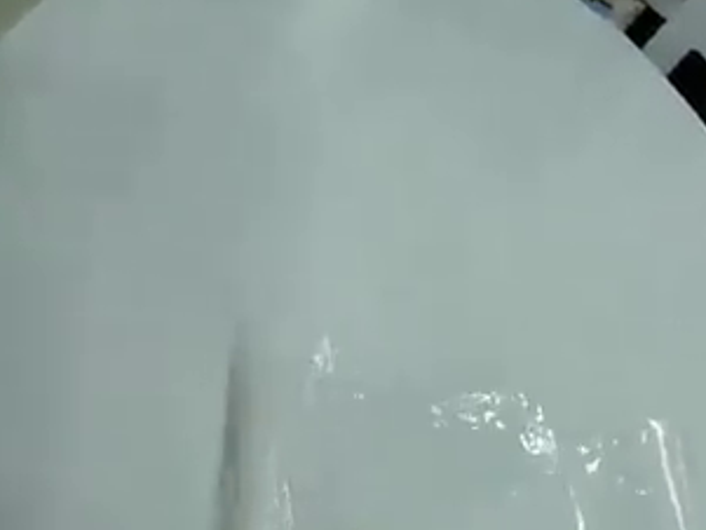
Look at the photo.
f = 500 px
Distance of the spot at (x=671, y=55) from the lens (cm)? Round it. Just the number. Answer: 248
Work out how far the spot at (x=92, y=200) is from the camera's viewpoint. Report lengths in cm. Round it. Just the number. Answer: 17
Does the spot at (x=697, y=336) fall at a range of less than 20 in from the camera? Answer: Yep.
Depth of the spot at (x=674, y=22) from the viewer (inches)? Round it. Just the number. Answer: 98
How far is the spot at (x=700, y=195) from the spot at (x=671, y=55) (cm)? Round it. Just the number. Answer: 282
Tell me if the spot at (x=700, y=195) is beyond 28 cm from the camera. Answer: Yep.
